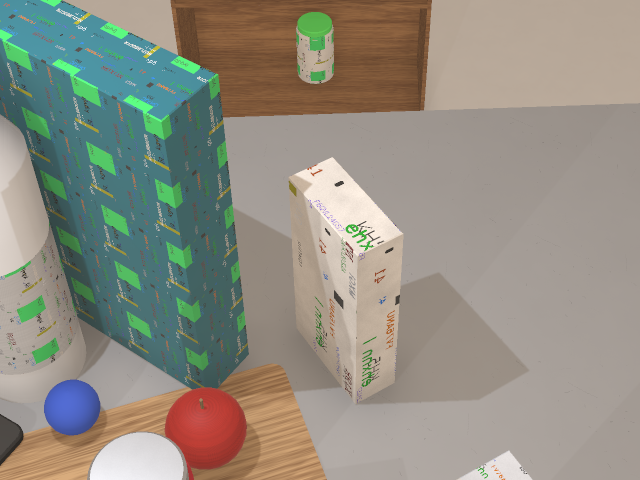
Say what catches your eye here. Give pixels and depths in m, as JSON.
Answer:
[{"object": "box", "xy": [130, 184], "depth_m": 0.735}]

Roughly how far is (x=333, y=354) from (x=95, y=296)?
0.648ft

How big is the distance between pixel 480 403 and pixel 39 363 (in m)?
0.348

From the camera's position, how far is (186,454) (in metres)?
0.810

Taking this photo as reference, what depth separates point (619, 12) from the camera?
273.9 centimetres

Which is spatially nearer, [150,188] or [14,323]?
[150,188]

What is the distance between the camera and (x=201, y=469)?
0.824m

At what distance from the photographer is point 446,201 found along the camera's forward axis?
1.028m

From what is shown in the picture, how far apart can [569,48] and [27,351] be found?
6.758 ft

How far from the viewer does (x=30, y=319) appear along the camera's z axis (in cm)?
81.7

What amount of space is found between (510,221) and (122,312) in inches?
14.35

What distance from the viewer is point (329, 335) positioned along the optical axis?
86.5cm

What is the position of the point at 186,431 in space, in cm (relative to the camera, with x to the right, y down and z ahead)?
(-9.8, 14.0, 80.6)

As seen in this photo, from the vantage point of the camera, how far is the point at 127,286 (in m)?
0.840

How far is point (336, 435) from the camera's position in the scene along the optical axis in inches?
33.95

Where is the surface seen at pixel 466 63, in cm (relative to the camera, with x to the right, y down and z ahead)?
(34.7, -41.9, 261.8)

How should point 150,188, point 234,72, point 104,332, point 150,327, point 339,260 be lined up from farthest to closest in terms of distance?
1. point 234,72
2. point 104,332
3. point 150,327
4. point 339,260
5. point 150,188

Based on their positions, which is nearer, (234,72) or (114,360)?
(114,360)
